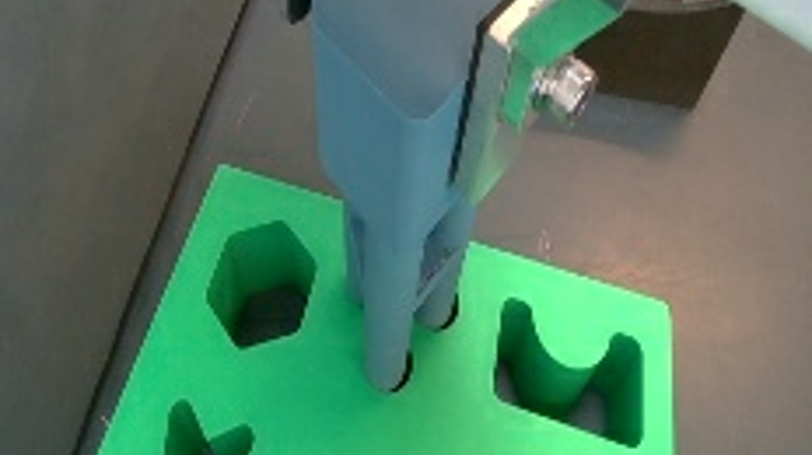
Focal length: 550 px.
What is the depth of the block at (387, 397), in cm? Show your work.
Real size ≈ 23.6 cm
Opposite edges: (124, 397), (670, 397)
Size in pixels = 670 − 124 = 546 px
Depth = focal length × real size ÷ size in pixels = 550 × 23.6 ÷ 546 = 23.8 cm
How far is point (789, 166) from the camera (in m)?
0.34
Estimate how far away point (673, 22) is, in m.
0.33
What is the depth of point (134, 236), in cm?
32.1
